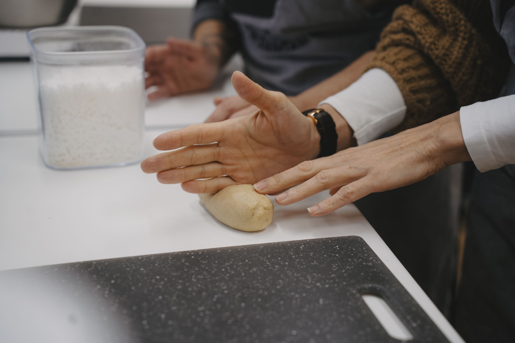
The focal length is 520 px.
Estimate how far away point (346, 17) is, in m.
0.762
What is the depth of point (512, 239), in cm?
64.2
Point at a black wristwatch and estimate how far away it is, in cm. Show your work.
Pixel: (324, 130)
Endpoints: (316, 108), (332, 154)
Size in the image = sqrt((332 - 316)^2 + (154 - 108)^2) = 49 px
Real size: about 5.5 cm
Depth = focal length * real size / size in the image = 520 * 5.5 / 49 = 58.4 cm
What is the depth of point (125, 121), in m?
0.593
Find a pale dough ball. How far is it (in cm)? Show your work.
Pixel: (240, 207)
Endpoints: (199, 197), (272, 215)
Size in the image = sqrt((272 - 199)^2 + (215 - 197)^2) = 75 px
Real size: about 7.5 cm
Depth = focal length * real size / size in the image = 520 * 7.5 / 75 = 52.0 cm
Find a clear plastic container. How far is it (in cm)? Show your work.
Pixel: (89, 95)
Endpoints: (81, 26), (97, 166)
Size in the image = sqrt((97 - 81)^2 + (166 - 26)^2) = 141 px
Real size: about 15.9 cm
Depth = focal length * real size / size in the image = 520 * 15.9 / 141 = 58.6 cm
